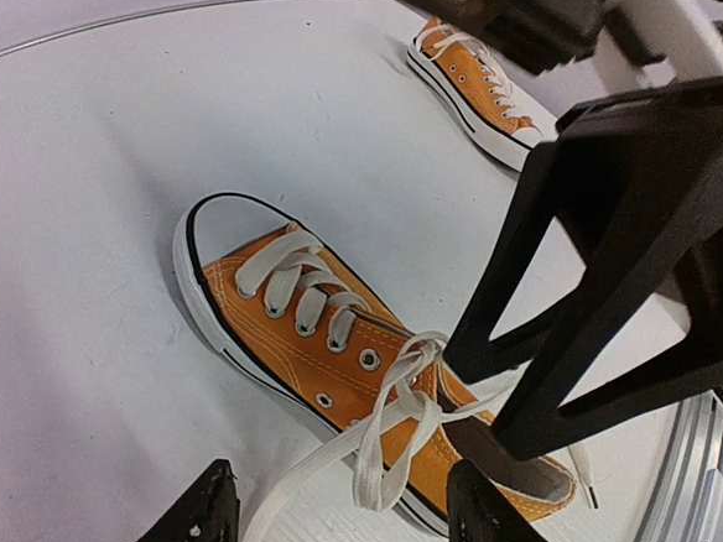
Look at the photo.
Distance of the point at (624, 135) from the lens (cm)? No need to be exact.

approx. 9 cm

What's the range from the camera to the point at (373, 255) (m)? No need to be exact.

approx. 0.29 m

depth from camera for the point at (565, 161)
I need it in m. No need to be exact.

approx. 0.12 m

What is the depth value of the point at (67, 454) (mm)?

approx. 158 mm

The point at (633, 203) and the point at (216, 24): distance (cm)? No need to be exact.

approx. 49 cm

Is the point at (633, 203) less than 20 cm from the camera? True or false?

true

